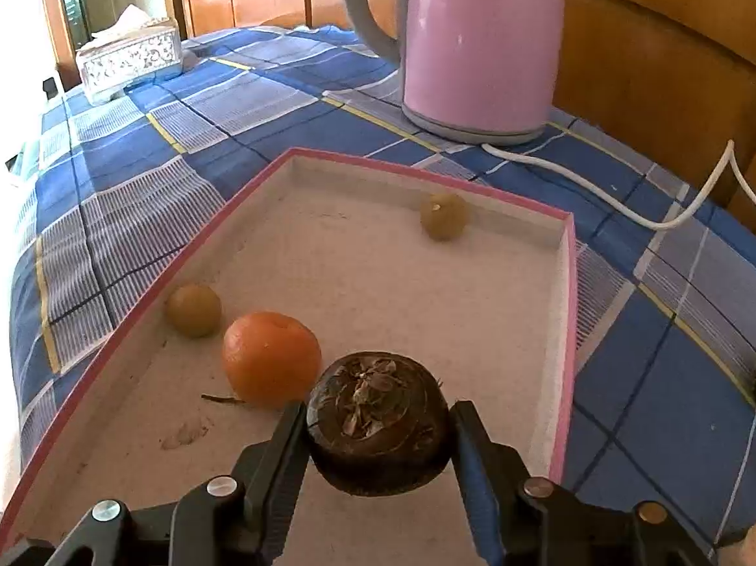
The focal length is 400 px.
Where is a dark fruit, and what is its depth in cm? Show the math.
Pixel: (378, 412)
Opposite edges: (309, 434), (448, 411)
Size in the image = √((448 − 309)² + (434 − 411)²) = 141 px
Physical size ≈ 4.0 cm
Depth = focal length × physical size ÷ size in the image = 400 × 4.0 ÷ 141 = 11.3 cm
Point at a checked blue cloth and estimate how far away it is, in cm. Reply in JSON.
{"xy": [122, 180], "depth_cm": 29.5}
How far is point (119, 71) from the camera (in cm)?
43.9
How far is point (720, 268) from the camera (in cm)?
24.1
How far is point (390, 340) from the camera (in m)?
0.189
